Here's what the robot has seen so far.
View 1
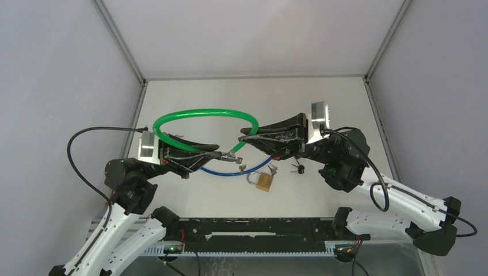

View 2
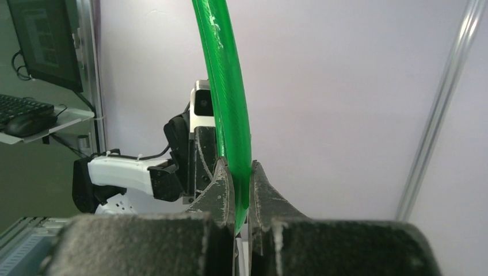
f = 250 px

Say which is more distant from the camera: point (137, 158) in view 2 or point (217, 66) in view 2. point (137, 158) in view 2
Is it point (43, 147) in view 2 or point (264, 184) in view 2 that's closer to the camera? point (264, 184) in view 2
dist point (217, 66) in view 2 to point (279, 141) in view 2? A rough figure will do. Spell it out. sixty-nine centimetres
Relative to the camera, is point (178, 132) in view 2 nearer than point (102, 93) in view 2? yes
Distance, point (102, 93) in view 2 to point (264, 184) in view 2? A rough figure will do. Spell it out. seventy-two centimetres
